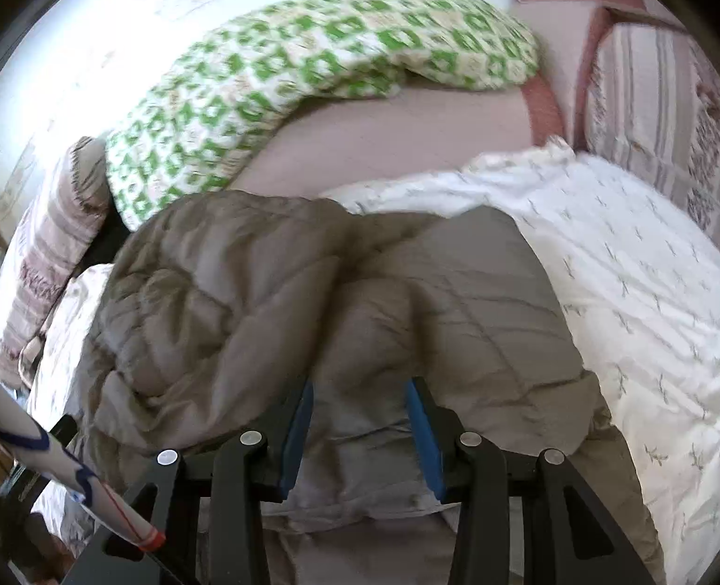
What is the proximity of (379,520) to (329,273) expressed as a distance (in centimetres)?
14.1

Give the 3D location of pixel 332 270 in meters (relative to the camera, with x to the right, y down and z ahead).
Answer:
(-0.016, -0.013, 0.167)

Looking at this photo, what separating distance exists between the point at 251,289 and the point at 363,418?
0.09 m

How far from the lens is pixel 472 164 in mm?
388

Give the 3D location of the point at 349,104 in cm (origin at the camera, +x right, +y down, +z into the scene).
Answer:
(-1.4, -26.1, 33.5)

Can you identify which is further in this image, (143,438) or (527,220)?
(527,220)

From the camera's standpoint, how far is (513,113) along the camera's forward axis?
341mm

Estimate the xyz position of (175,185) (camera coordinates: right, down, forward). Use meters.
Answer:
(-0.256, -0.153, 0.321)

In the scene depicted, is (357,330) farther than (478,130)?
No

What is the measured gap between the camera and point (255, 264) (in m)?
0.16

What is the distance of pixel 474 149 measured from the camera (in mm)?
379

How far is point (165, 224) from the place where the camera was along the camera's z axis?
0.22 meters

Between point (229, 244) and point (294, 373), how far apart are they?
0.313ft

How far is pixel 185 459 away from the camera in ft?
0.21

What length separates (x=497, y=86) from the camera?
30.3cm

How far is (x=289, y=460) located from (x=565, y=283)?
24.3cm

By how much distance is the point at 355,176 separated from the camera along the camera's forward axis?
39.8 centimetres

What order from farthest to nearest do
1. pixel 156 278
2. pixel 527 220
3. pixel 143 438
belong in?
pixel 527 220 → pixel 156 278 → pixel 143 438

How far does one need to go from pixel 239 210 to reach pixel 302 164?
0.21 m

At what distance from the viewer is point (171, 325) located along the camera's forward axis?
14.6cm

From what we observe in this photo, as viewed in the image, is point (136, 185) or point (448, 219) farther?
point (136, 185)

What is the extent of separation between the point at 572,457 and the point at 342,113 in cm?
43.3

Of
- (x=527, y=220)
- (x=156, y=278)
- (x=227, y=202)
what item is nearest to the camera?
(x=156, y=278)
